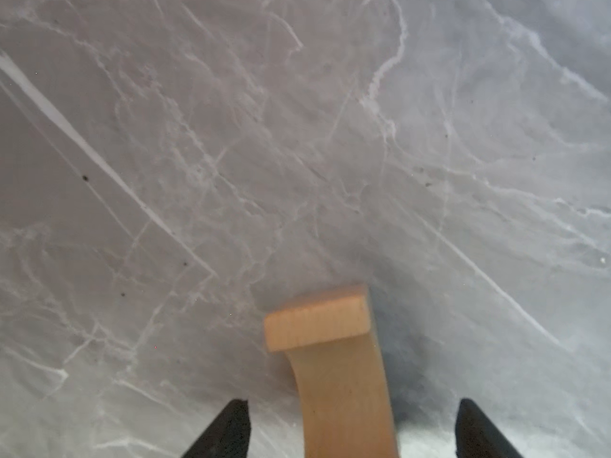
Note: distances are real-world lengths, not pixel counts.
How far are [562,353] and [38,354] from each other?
0.196m

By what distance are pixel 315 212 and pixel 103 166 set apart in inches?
3.36

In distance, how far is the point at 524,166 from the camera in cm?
10.4

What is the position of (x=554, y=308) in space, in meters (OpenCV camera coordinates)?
(0.086, 0.026, 0.099)

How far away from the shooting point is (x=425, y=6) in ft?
0.373

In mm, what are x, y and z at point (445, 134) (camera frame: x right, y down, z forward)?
(51, -32, 110)

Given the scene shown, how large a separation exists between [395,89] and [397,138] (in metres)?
0.017

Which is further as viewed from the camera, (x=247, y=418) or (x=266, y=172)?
(x=266, y=172)

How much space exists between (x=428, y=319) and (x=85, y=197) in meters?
0.139

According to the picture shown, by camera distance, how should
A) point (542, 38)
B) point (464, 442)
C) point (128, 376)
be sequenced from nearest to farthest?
point (464, 442), point (542, 38), point (128, 376)

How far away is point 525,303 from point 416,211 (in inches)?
1.91

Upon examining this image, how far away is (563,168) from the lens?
0.101m

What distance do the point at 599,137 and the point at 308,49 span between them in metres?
0.109

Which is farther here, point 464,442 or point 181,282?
point 181,282

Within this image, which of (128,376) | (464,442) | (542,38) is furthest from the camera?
(128,376)

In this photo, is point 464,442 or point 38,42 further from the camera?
point 38,42

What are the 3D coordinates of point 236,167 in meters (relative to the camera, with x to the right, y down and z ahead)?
(-0.025, -0.022, 0.127)

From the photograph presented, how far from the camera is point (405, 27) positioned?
0.115 meters

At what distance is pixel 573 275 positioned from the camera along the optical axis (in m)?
0.098

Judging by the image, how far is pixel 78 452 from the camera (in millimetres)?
136

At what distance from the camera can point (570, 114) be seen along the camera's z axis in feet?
0.331

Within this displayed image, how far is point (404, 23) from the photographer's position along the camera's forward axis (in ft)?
0.378

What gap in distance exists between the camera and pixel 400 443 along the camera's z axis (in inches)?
4.29
